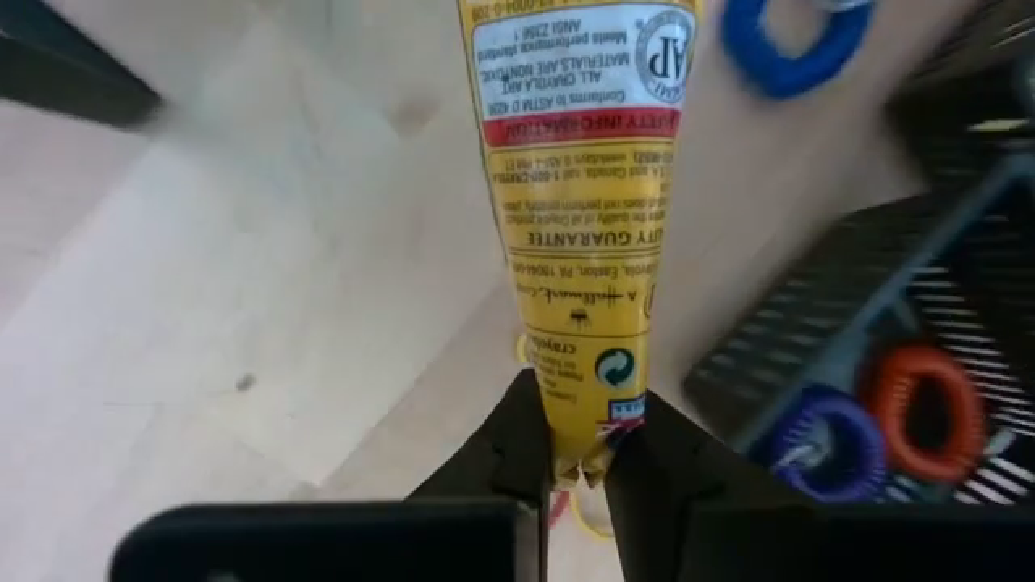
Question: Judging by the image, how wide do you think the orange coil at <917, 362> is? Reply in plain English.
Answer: Approximately 4.2cm.

